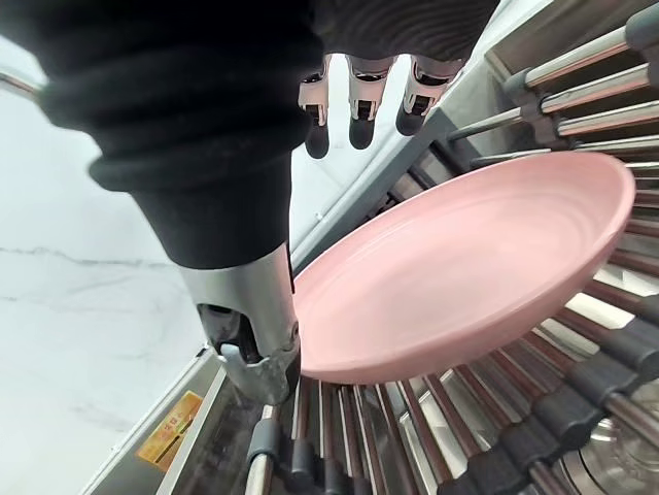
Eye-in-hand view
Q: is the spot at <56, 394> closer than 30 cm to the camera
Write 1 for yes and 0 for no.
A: 0
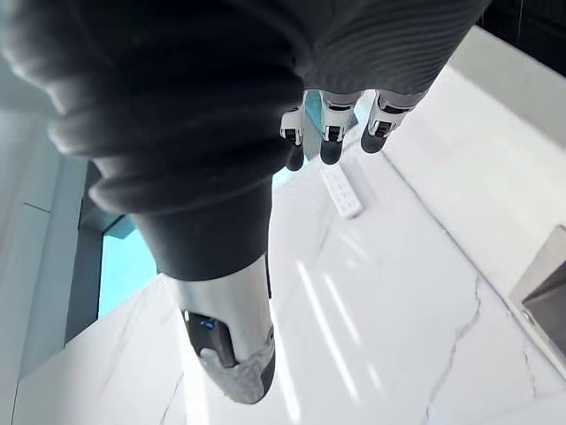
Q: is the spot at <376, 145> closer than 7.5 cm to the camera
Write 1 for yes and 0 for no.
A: 0
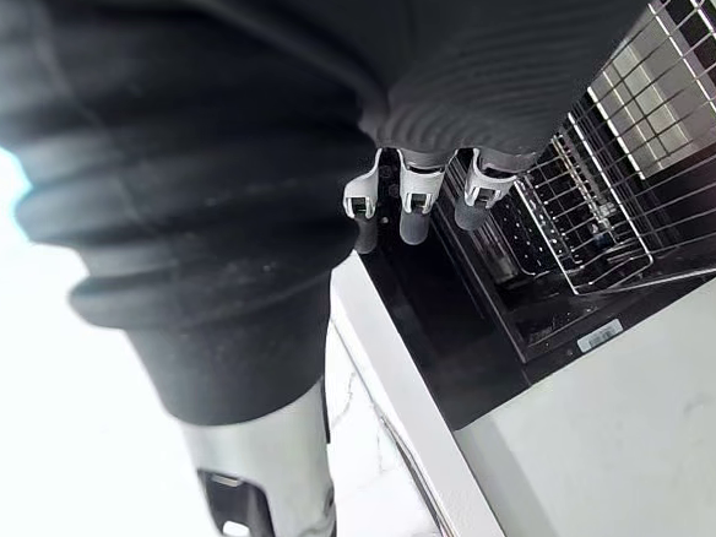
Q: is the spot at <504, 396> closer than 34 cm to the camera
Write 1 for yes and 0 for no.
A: 0
